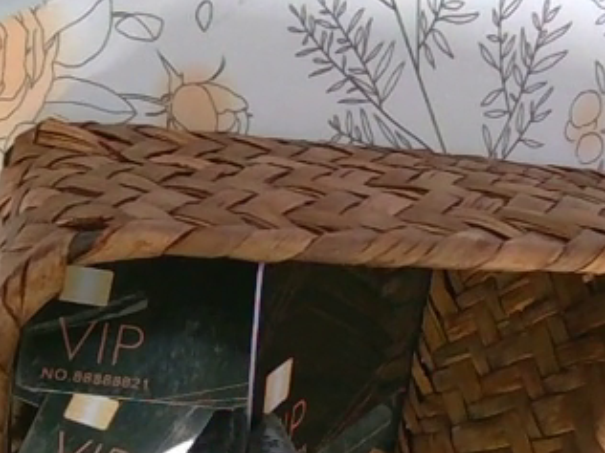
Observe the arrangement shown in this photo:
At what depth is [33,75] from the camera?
17.8 cm

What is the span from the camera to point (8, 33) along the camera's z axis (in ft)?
0.572

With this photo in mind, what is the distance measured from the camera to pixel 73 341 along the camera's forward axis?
0.180 metres

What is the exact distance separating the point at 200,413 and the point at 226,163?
68 millimetres

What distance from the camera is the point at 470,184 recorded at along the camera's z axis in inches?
6.52

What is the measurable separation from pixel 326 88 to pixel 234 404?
0.078 metres

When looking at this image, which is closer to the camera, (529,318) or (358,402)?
(529,318)

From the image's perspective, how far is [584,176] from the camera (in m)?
0.206

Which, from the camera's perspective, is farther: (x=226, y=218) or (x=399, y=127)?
(x=399, y=127)

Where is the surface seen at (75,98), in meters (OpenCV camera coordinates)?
(-0.050, -0.028, 0.182)

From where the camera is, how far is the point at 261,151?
174 mm

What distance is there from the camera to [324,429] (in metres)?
0.208

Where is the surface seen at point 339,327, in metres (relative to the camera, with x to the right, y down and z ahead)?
(0.009, 0.025, 0.201)

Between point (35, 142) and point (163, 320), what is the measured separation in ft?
0.157

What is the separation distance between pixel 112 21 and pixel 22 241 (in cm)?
7.8

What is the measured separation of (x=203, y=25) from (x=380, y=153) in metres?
0.048

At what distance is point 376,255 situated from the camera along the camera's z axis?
121 mm

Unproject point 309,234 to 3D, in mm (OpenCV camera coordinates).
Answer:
(1, 1, 122)

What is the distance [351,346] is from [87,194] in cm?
9.3

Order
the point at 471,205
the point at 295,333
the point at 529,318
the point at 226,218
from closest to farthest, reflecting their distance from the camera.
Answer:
the point at 226,218
the point at 471,205
the point at 529,318
the point at 295,333

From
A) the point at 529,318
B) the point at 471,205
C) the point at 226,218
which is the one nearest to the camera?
the point at 226,218

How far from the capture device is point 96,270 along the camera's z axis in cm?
17.7

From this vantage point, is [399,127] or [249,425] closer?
[249,425]
